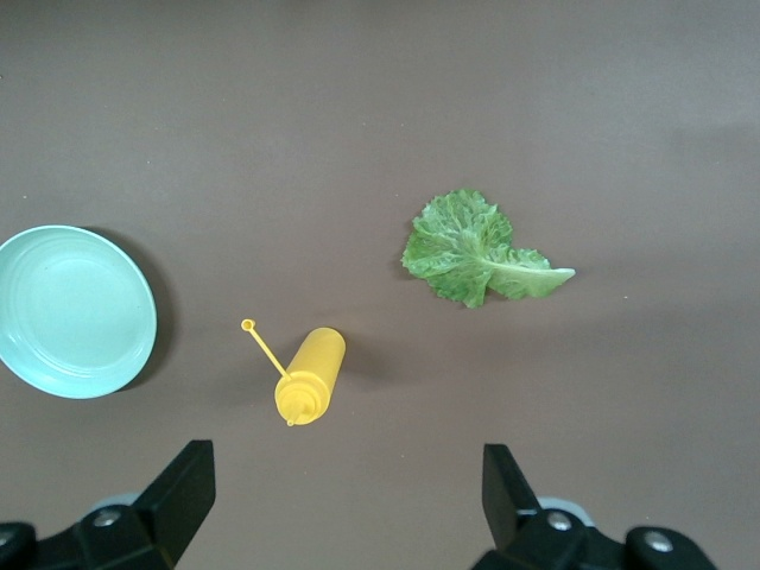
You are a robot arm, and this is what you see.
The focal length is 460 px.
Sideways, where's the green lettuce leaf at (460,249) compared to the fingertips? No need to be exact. 96 mm right
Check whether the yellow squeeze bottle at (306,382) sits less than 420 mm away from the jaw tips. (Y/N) Y
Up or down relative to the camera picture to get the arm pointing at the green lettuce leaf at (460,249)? Up
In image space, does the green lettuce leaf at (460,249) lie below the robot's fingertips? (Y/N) N
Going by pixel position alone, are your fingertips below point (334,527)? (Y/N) N
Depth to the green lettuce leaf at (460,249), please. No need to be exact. 489 mm
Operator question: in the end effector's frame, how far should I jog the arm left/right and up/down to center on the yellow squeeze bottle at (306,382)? 51 mm left, 46 mm down
